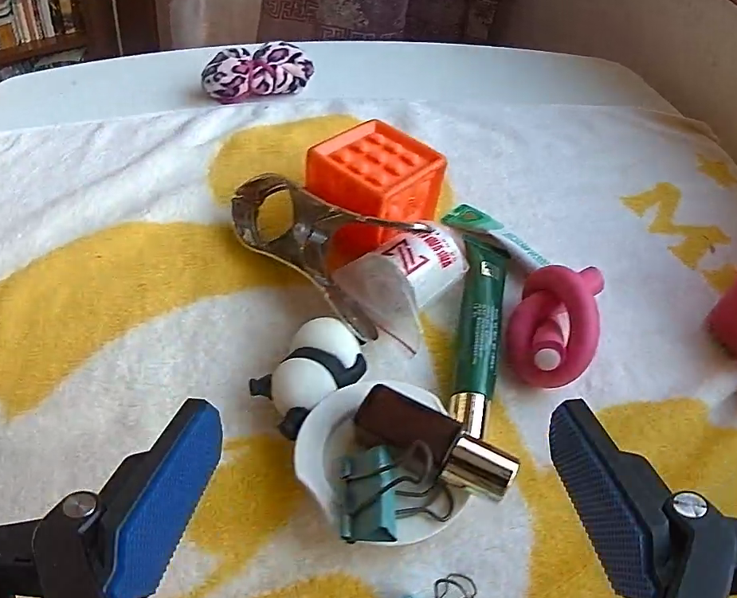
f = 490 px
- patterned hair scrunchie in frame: Yes.
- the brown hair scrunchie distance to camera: Not found.
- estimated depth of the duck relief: Not in the image.
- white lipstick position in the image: White lipstick not found.
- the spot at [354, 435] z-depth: 17.7 cm.
